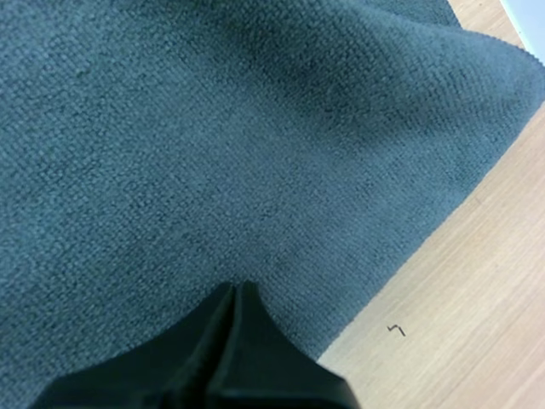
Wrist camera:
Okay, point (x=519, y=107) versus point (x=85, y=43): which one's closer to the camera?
Should be point (x=85, y=43).
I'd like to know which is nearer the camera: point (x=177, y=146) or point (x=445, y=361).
Point (x=177, y=146), by the look of it.
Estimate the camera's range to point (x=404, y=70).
Looks like 11.9 cm.
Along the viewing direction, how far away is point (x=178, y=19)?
The camera is 11.2 cm from point (x=178, y=19).
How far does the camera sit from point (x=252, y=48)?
That's 11.5 cm.
